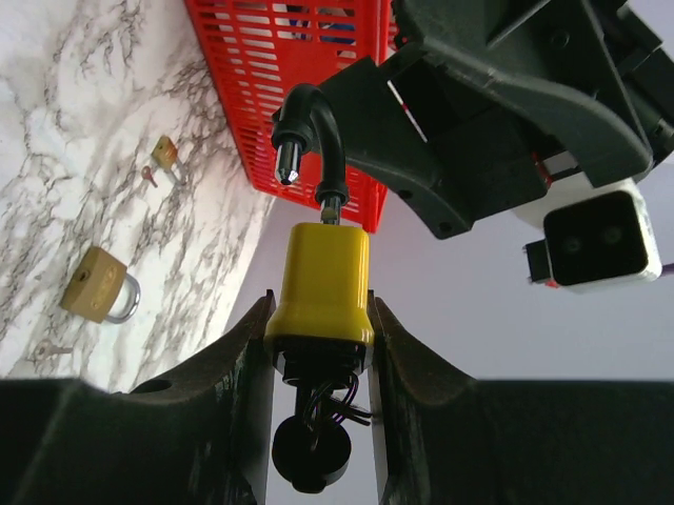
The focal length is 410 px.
How far are the surface at (x=251, y=379) and the surface at (x=364, y=87) from each other?
A. 134 millimetres B. 273 millimetres
A
Which lies at a shorter distance from the camera: the surface at (x=312, y=367) or the surface at (x=502, y=167)?
A. the surface at (x=312, y=367) B. the surface at (x=502, y=167)
A
Next, the distance between the surface at (x=132, y=39) and the surface at (x=312, y=367).
A. 435 millimetres B. 257 millimetres C. 152 millimetres D. 737 millimetres
A
The surface at (x=364, y=87) and the surface at (x=251, y=379): which is further from the camera?
A. the surface at (x=364, y=87) B. the surface at (x=251, y=379)
A
Let me know the depth of the surface at (x=444, y=198).
A. 432 millimetres B. 94 millimetres C. 202 millimetres D. 44 millimetres
C
